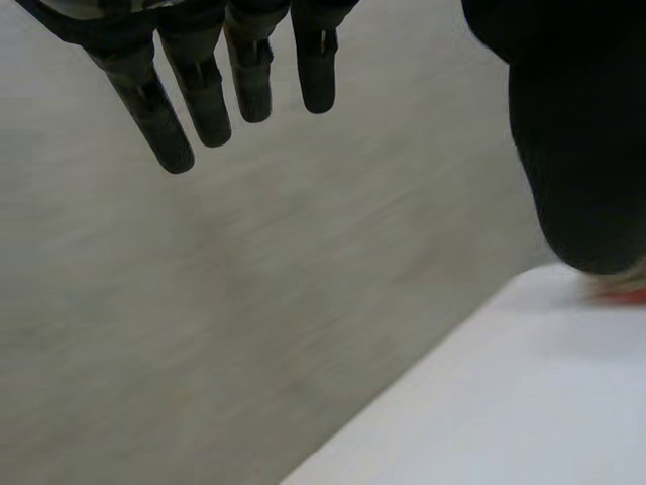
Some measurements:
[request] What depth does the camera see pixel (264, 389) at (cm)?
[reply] 66.1 cm
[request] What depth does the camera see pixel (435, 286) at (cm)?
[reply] 84.2 cm
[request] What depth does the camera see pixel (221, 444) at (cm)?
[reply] 61.9 cm
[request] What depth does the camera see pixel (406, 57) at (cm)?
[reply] 91.6 cm
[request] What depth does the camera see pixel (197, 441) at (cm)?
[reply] 60.6 cm
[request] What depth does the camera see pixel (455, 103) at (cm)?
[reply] 95.9 cm
